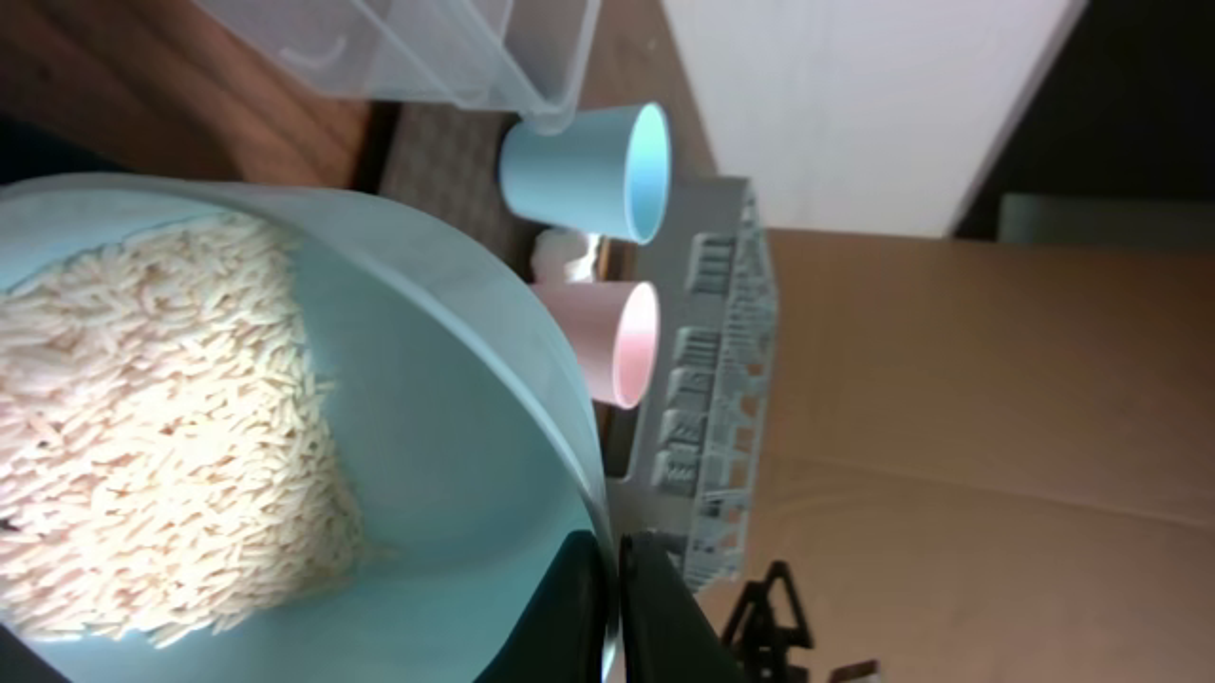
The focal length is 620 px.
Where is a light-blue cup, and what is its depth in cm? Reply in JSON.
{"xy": [583, 179], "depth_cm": 32.7}
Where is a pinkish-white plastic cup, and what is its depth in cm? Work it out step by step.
Pixel: (604, 312)
Opposite edges: (595, 283), (595, 399)
Apparent size = 399 - 283 = 116 px
True size ≈ 6.7 cm
Depth = focal length · true size / apparent size = 620 · 6.7 / 116 = 35.8 cm
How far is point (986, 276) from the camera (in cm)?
101.4
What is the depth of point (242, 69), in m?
0.21
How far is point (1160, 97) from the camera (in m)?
0.65
